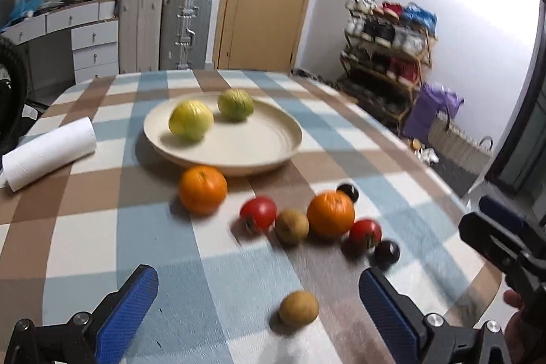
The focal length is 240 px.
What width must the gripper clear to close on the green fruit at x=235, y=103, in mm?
46 mm.
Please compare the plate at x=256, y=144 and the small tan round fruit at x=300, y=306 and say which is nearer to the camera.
The small tan round fruit.
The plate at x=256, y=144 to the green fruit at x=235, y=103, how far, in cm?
6.9 cm.
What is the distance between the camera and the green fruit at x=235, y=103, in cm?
31.3 cm.
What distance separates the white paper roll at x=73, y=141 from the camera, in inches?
8.2 in.
